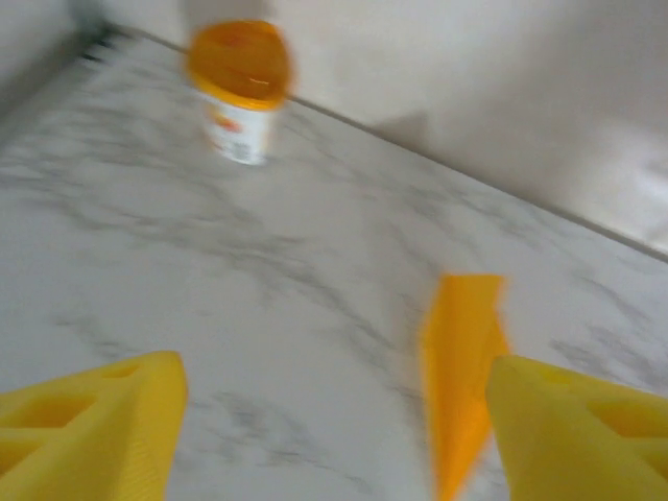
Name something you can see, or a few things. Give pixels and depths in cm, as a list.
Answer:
- white cup (238, 94): 33.5 cm

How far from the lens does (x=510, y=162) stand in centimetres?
45.9

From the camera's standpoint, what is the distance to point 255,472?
11.49 inches

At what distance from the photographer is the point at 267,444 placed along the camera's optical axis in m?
0.303

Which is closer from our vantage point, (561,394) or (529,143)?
(561,394)

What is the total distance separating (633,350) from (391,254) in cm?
26.4

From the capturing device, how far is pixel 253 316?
34.9 centimetres

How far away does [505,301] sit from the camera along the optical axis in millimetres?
408

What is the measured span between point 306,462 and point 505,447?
0.828 ft

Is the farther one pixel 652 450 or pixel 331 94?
pixel 331 94

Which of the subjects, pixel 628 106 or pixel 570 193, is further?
pixel 570 193

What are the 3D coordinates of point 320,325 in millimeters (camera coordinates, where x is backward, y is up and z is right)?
(-357, -67, -10)

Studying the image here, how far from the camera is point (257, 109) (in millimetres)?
342

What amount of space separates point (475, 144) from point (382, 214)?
13.7cm

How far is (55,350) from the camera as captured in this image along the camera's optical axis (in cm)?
30.5

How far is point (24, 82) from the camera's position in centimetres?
44.0

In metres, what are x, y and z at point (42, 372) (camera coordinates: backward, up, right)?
(-0.296, -0.090, -0.213)

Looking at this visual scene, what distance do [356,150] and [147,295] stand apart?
0.883ft
